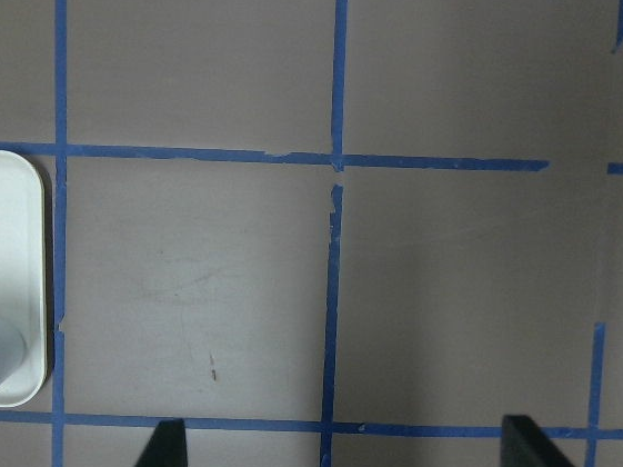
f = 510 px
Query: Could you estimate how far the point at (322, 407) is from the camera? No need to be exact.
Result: Depth: 46 cm.
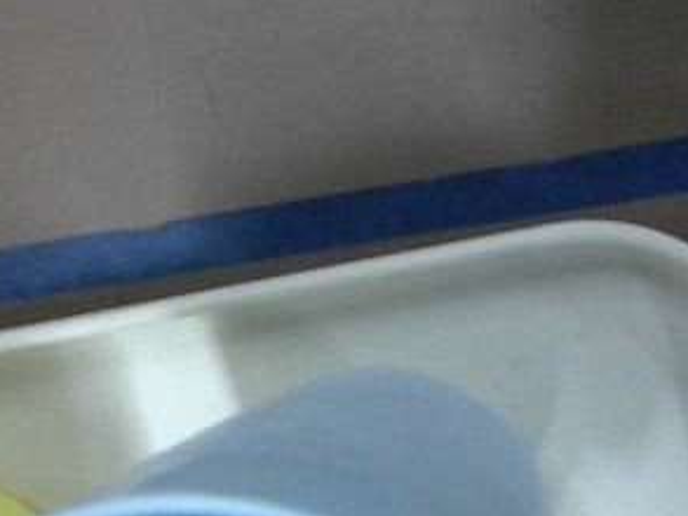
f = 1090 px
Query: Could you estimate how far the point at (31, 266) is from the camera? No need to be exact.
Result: Depth: 21 cm.
